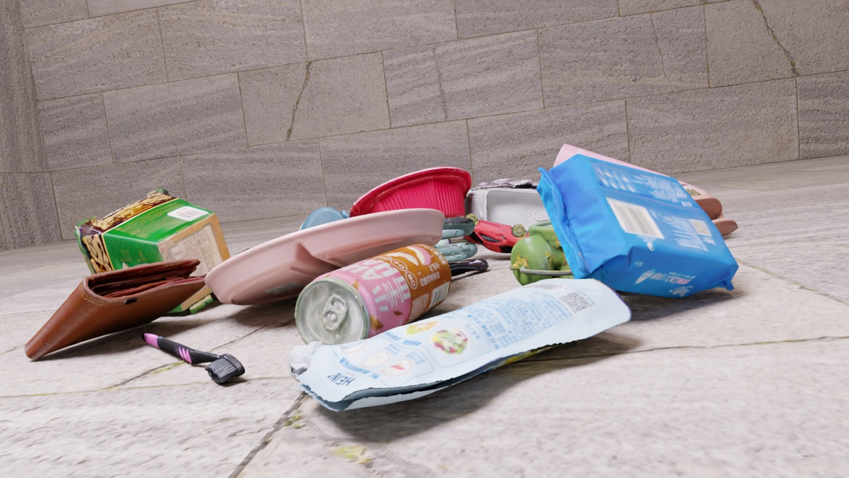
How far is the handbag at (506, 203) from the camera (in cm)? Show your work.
Endpoints: (465, 211), (548, 214)
Real size ≈ 13.0 cm
Size in the image = sqrt((548 - 465)^2 + (214 - 211)^2) = 83 px
Focal length ≈ 610 px
Distance from the camera = focal length * real size / size in the image = 610 * 13.0 / 83 = 95.5 cm
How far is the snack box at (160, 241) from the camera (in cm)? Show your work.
Endpoints: (75, 227), (212, 298)
Real size ≈ 16.6 cm
Size in the image = sqrt((212 - 75)^2 + (298 - 227)^2) = 154 px
Distance from the camera = focal length * real size / size in the image = 610 * 16.6 / 154 = 65.8 cm
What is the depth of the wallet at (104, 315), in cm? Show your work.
Endpoints: (24, 345), (205, 284)
Real size ≈ 16.6 cm
Size in the image = sqrt((205 - 24)^2 + (345 - 284)^2) = 191 px
Distance from the camera = focal length * real size / size in the image = 610 * 16.6 / 191 = 53.0 cm
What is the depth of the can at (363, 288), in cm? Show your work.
Endpoints: (295, 323), (450, 269)
Real size ≈ 12.2 cm
Size in the image = sqrt((450 - 295)^2 + (323 - 269)^2) = 164 px
Distance from the camera = focal length * real size / size in the image = 610 * 12.2 / 164 = 45.4 cm
